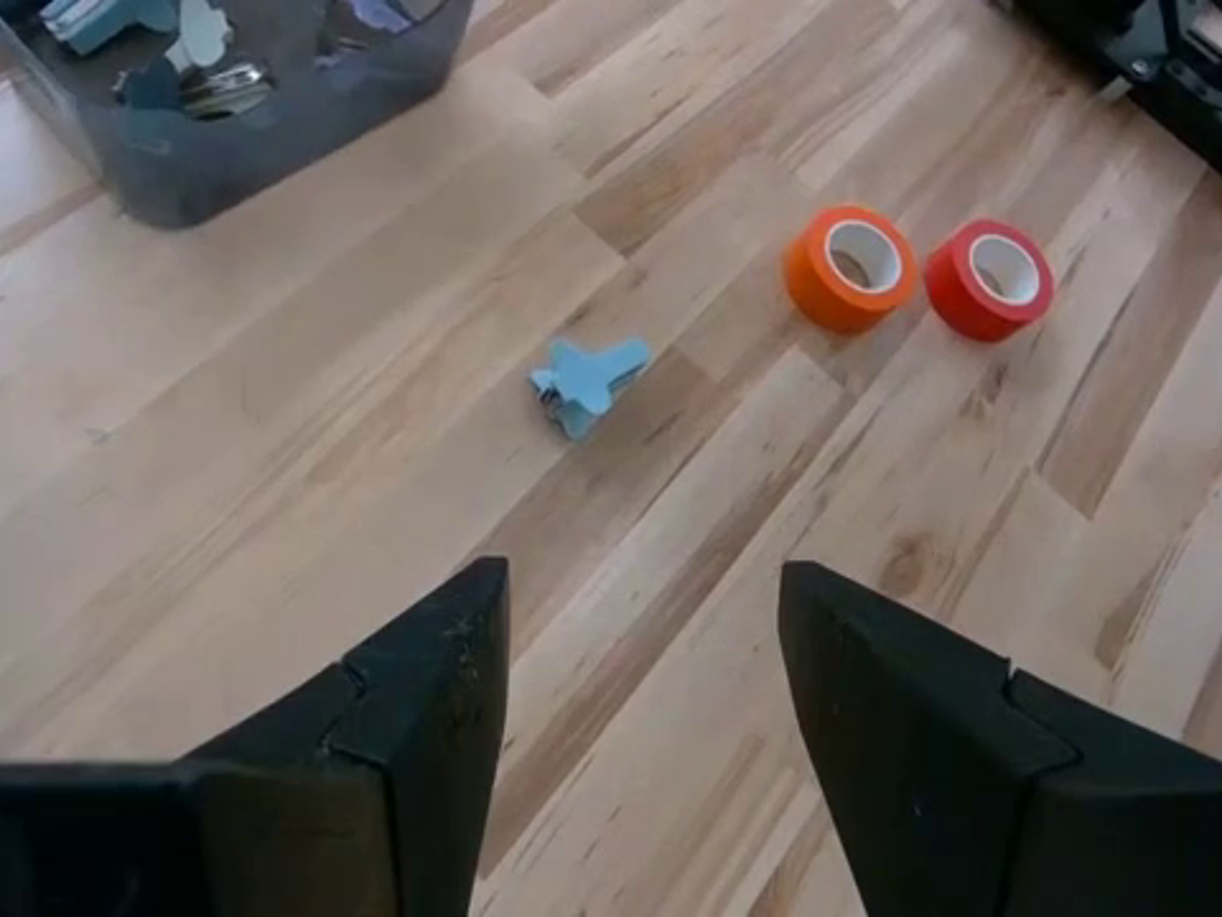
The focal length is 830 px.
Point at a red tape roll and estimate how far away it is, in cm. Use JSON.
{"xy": [986, 266], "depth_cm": 45.0}
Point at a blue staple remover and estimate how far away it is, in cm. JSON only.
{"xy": [584, 378], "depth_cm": 35.6}
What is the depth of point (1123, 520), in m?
0.437
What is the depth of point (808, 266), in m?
0.414
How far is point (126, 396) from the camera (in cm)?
32.9
